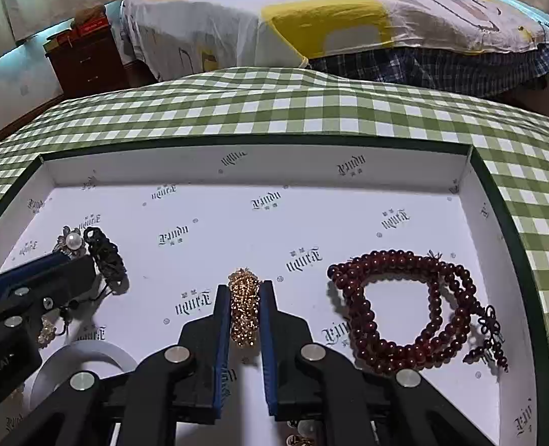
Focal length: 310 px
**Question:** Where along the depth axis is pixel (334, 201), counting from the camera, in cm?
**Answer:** 18.2 centimeters.

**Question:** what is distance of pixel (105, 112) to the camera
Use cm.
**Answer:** Estimated at 31.1 centimeters.

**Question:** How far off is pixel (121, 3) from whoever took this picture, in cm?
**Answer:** Roughly 154.0 centimeters from the viewpoint.

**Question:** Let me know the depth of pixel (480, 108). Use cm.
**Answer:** About 28.6 centimeters.

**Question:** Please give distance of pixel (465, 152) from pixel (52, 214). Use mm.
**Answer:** Around 299 millimeters.

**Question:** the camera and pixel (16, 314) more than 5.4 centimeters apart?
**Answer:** yep

